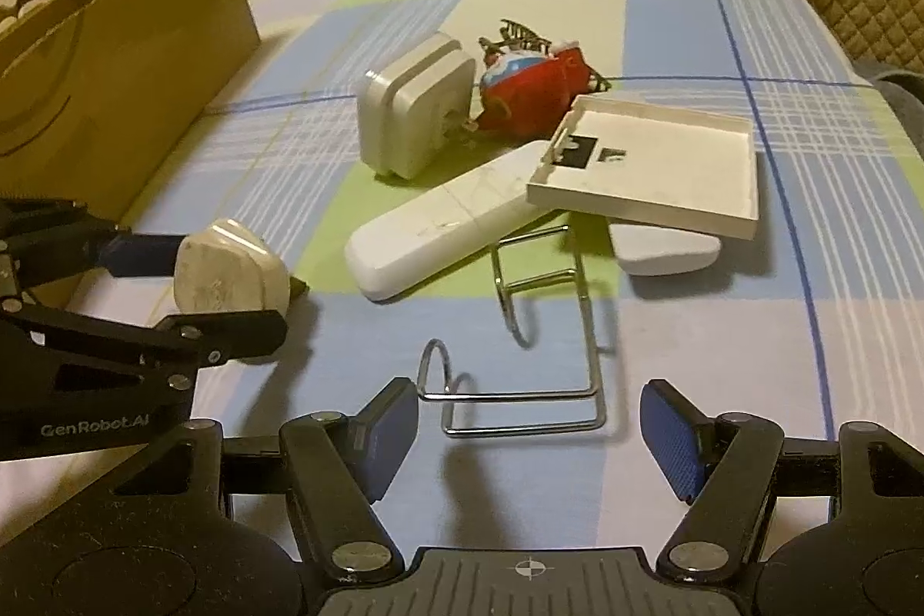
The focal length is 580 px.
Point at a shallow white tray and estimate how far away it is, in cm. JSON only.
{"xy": [649, 175], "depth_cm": 23.7}
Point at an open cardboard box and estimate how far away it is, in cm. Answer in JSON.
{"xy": [70, 104], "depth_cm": 25.6}
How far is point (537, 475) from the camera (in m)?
0.173
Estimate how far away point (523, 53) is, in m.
0.282
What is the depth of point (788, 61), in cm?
33.8
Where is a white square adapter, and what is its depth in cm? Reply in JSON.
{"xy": [411, 113], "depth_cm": 25.4}
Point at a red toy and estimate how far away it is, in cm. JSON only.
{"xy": [526, 81], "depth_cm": 27.5}
